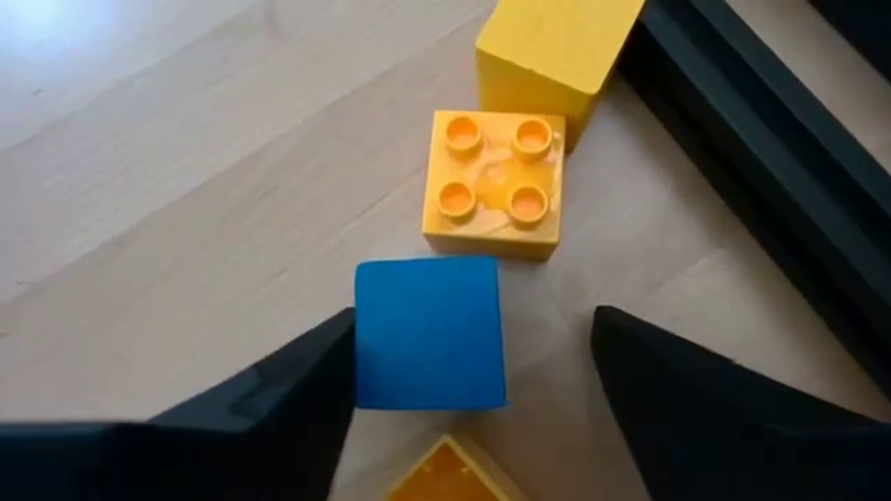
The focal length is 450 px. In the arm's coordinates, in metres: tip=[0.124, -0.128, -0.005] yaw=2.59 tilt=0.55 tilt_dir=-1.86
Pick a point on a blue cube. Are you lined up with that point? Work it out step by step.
Blue cube: at (428, 334)
Where the gripper would land: (490, 328)
Error right in the picture ≈ -0.012 m
Error up in the picture ≈ -0.002 m
Picture right, in the arm's axes = (cos(yaw), sin(yaw)) = (cos(2.59), sin(2.59)) = (-0.852, 0.524)
Picture up, in the arm's axes = (-sin(yaw), cos(yaw)) = (-0.524, -0.852)
Move = error right * picture right + error up * picture up = -0.012 * (-0.852, 0.524) + (-0.002) * (-0.524, -0.852) = (0.011, -0.005) m
New position = tip + move = (0.124, -0.128) + (0.011, -0.005) = (0.135, -0.133) m
Length of the move = sqrt(0.011^2 + (-0.005)^2) = 0.012 m
Lined up (within 0.02 m)? 0.012 < 0.02, so yes
